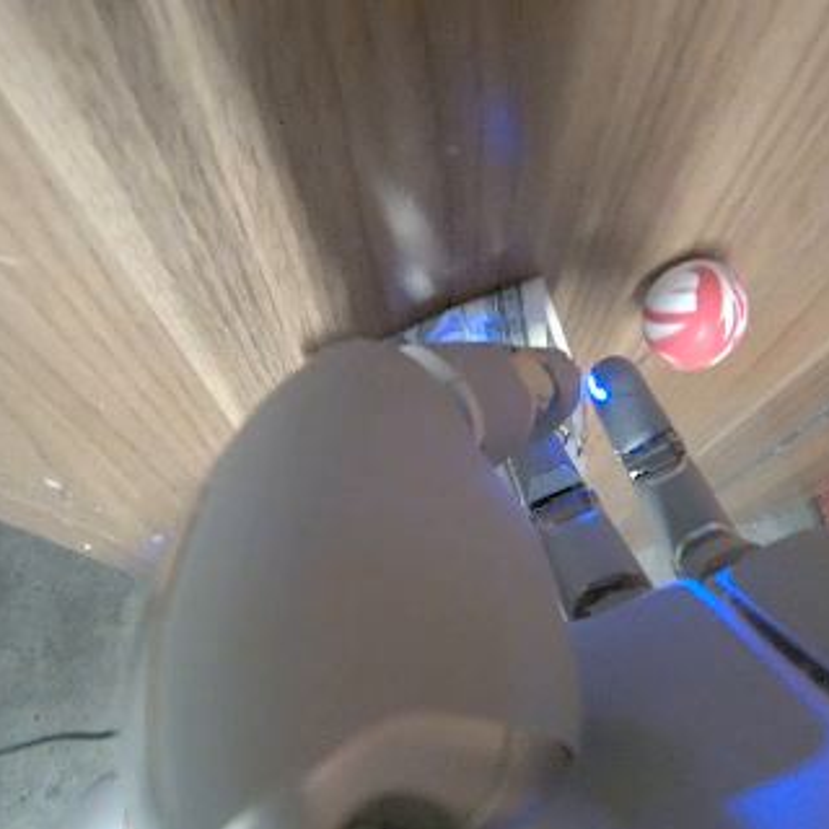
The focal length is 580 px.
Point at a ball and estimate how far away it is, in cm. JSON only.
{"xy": [687, 312], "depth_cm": 18.3}
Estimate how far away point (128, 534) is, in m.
0.288
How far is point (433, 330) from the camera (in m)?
0.184
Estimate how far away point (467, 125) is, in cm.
12.4
